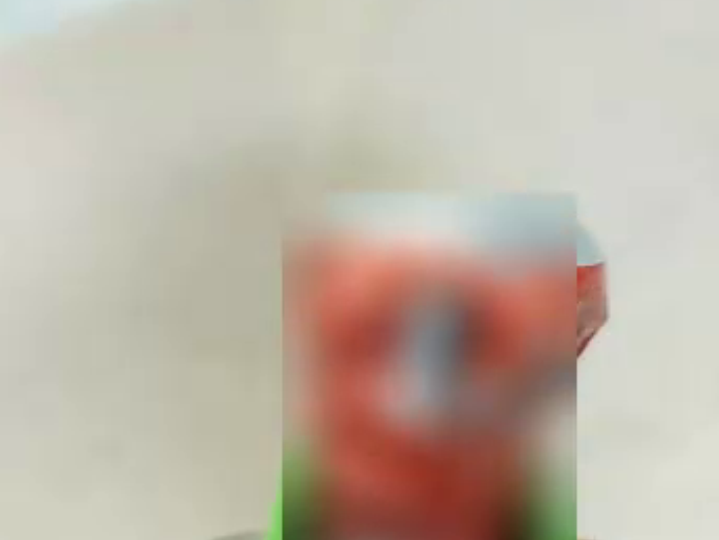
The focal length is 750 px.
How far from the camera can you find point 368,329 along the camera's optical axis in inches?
4.65

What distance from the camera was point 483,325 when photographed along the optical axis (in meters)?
0.117

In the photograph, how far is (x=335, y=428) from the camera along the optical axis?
116mm

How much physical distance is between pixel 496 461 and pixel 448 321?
2.3 cm

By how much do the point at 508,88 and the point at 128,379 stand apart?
0.530 feet

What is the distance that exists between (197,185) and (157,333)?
53 millimetres

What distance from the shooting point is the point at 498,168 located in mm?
236

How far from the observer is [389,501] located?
11.4 centimetres

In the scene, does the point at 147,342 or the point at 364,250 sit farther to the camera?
the point at 147,342

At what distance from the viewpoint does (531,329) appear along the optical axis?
0.381 feet

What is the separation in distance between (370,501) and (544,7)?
0.172 meters

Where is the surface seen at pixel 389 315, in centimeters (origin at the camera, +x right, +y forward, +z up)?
(0.5, 11.8, -0.7)

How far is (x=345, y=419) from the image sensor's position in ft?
0.382

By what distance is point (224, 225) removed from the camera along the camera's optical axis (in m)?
0.242

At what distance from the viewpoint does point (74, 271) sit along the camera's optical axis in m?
0.249

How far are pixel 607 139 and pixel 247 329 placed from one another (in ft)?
0.436

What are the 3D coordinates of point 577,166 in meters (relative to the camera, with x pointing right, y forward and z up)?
(0.070, 0.235, 0.034)

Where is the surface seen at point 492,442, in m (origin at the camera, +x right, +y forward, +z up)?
(0.021, 0.114, -0.027)

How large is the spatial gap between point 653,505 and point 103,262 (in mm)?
214

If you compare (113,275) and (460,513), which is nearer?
(460,513)
